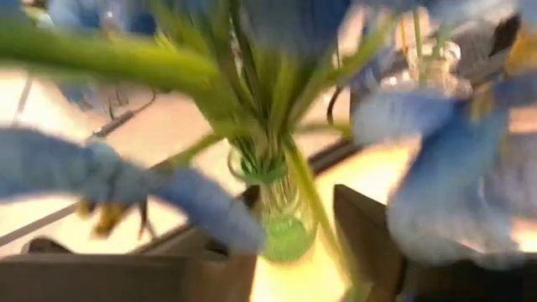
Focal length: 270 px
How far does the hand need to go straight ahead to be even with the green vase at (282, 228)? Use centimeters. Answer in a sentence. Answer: In the gripper's forward direction, the gap from the tips to the green vase at (282, 228) measures 9.6 centimeters.
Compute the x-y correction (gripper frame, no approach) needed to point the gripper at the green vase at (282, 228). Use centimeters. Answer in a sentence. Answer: In the wrist camera view, aligning the jaws with the green vase at (282, 228) takes a move of 0.1 centimeters left and 8.1 centimeters down.
